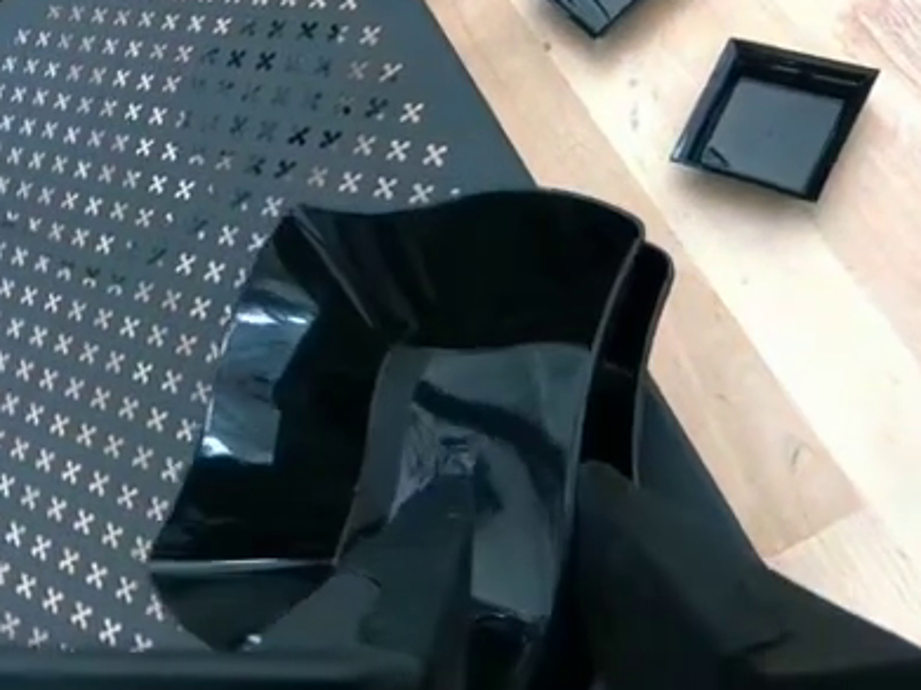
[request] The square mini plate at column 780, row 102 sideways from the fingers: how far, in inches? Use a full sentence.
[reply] The left/right gap between the gripper fingers and the square mini plate at column 780, row 102 measures 5.2 in right.
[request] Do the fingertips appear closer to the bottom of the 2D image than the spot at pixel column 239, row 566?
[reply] No.
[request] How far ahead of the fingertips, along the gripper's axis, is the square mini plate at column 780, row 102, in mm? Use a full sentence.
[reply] Looking down the gripper's axis, the fingertips are behind the square mini plate at column 780, row 102 by 245 mm.
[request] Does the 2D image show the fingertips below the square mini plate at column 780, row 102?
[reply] Yes.
